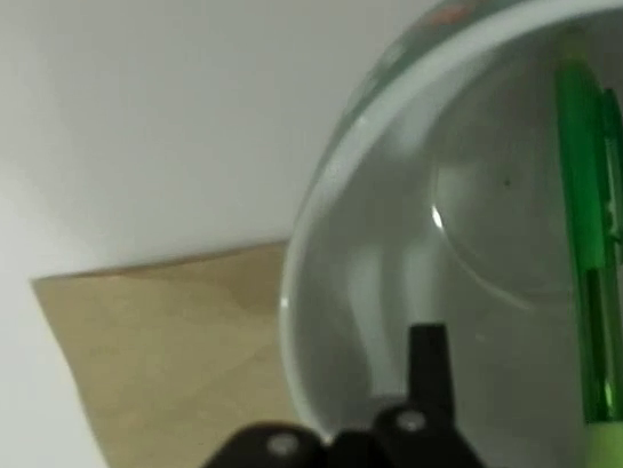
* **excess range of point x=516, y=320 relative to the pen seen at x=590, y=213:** 4.6 cm
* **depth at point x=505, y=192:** 20.9 cm
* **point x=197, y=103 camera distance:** 21.8 cm
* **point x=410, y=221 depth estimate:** 20.7 cm
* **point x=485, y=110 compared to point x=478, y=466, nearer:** point x=478, y=466
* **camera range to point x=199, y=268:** 23.4 cm
